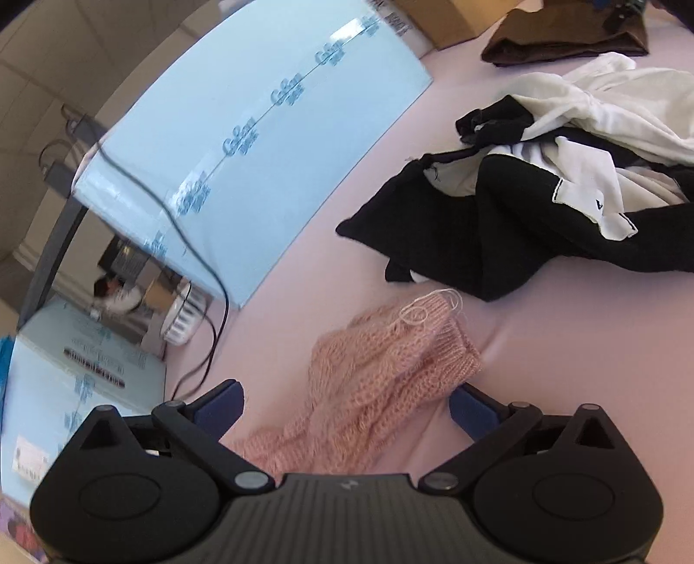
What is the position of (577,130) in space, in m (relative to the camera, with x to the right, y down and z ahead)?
(0.125, -0.096, 0.123)

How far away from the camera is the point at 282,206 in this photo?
0.389 metres

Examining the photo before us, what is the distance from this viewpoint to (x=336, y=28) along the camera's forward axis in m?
0.324

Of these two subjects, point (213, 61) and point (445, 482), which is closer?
point (445, 482)

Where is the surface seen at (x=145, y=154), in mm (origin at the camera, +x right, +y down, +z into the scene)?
(-232, -176, 288)

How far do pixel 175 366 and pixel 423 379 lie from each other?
522 millimetres

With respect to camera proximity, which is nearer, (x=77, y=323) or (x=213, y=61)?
(x=213, y=61)

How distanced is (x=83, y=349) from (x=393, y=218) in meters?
0.511

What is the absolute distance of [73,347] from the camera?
37.4 centimetres

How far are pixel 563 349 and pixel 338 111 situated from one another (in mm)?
393

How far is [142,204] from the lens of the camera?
306 mm

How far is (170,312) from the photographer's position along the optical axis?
0.547 m

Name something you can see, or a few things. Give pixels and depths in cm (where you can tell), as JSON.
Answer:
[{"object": "thread", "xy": [417, 310]}, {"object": "cuff", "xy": [434, 347], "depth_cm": 13.0}]

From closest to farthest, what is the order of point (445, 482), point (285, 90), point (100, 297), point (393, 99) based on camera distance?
point (445, 482), point (285, 90), point (393, 99), point (100, 297)

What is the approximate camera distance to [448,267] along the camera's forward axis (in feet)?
0.596

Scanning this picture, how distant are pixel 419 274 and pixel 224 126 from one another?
0.298 m

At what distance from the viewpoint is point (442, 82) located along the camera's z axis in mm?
396

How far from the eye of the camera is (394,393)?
0.425 ft
